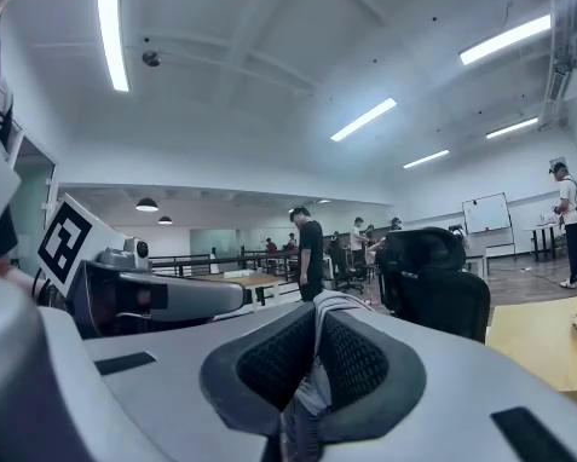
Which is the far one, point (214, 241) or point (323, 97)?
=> Point (214, 241).
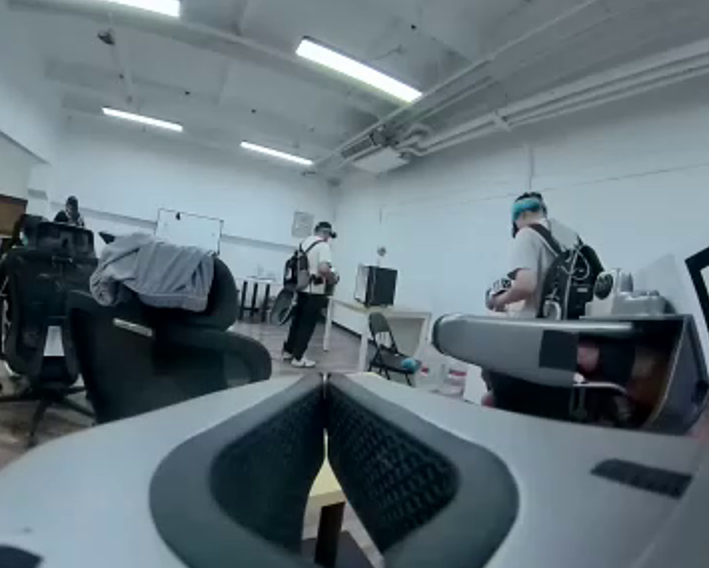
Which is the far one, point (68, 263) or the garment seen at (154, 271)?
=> Point (68, 263).
